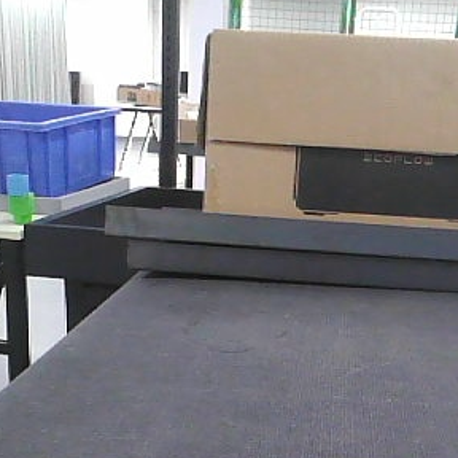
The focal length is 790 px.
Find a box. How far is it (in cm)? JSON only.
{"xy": [446, 134], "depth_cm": 94.2}
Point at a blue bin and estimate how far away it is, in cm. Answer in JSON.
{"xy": [53, 142], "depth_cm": 158.7}
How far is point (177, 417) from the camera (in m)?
0.590
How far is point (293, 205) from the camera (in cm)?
98.3
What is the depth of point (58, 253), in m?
1.455
